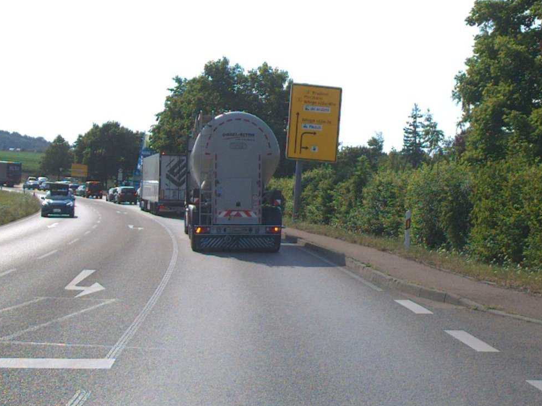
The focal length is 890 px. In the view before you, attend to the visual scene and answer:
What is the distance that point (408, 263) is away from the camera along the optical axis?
19544 mm

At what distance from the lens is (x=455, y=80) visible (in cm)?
2632

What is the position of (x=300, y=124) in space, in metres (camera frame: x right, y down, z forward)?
(1.44, -3.66, 43.08)

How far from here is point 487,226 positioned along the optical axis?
18970 millimetres

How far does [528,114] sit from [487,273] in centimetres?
764

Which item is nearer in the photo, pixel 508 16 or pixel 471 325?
pixel 471 325

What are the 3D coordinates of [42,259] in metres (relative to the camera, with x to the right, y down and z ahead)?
(-5.39, 1.29, 21.15)

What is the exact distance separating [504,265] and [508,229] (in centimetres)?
137

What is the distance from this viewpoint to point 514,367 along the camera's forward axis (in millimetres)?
8426

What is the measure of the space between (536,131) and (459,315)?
9767 mm

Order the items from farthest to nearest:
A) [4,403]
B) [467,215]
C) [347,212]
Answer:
[347,212] → [467,215] → [4,403]

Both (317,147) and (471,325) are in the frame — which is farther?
(317,147)

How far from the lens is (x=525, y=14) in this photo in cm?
2458

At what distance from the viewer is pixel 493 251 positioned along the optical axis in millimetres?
18564

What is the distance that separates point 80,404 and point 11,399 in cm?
56

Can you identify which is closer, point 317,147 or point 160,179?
point 317,147

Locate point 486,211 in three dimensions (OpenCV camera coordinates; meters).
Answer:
(4.72, 0.18, 19.35)

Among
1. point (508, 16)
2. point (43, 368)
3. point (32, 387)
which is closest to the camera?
point (32, 387)

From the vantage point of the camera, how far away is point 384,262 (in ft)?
64.1

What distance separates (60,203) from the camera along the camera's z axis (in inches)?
2043

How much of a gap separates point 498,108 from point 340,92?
21261 mm

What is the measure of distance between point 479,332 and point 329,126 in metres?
32.9

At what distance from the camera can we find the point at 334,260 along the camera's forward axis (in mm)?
22236
